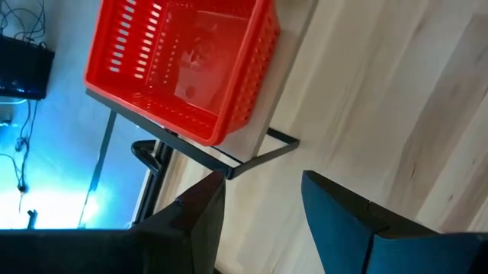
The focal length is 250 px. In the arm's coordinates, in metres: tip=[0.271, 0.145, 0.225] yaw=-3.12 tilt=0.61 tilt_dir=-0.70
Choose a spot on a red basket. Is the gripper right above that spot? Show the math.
Red basket: at (181, 50)
Going straight down, the gripper lands at: (339, 159)
Error right in the image: about -0.125 m
Error up in the image: about 0.112 m
Image right, in the arm's axes = (cos(yaw), sin(yaw)) = (cos(-3.12), sin(-3.12)) = (-1.000, -0.022)
Image up, in the arm's axes = (-sin(yaw), cos(yaw)) = (0.022, -1.000)
Move = error right * image right + error up * image up = -0.125 * (-1.000, -0.022) + 0.112 * (0.022, -1.000) = (0.127, -0.109) m
New position = tip + move = (0.271, 0.145) + (0.127, -0.109) = (0.398, 0.036) m
Distance to move = sqrt(0.127^2 + (-0.109)^2) = 0.167 m
Lined up (within 0.02 m)? 0.167 >= 0.02, so no
